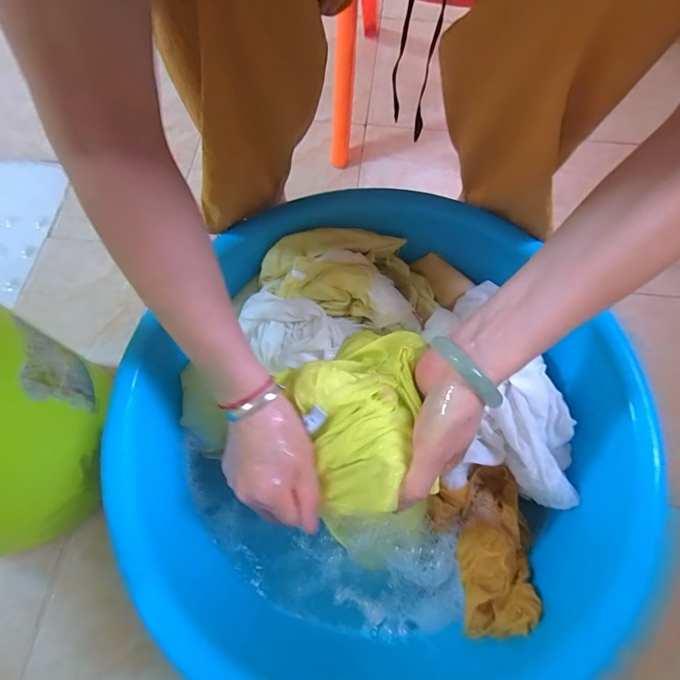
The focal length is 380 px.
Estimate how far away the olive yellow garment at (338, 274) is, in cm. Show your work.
Edge pixels: (262, 262), (439, 306)
True span ≈ 21.3 cm
Apparent span = √((439 − 262)² + (306 − 262)²) = 182 px
Distance = focal length × true span ÷ apparent span = 380 × 21.3 ÷ 182 = 44.5 cm
